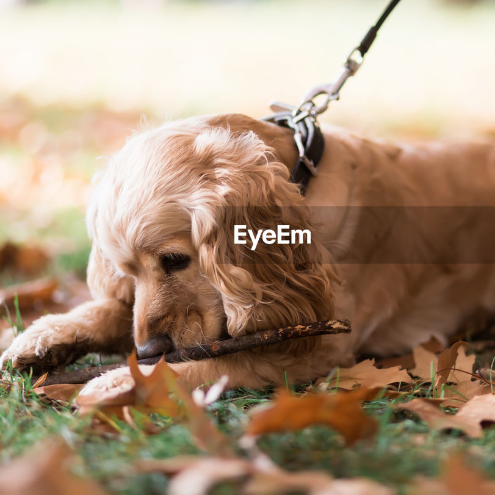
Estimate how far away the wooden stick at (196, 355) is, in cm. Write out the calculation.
Endpoints: (43, 382), (351, 324)
Physical size ~ 27.2 cm
Size in pixels = sqrt((351 - 43)**2 + (382 - 324)**2) = 313 px
Focal length ~ 1260 px
Distance from the camera = focal length * physical size / size in pixels = 1260 * 27.2 / 313 = 109.5 cm
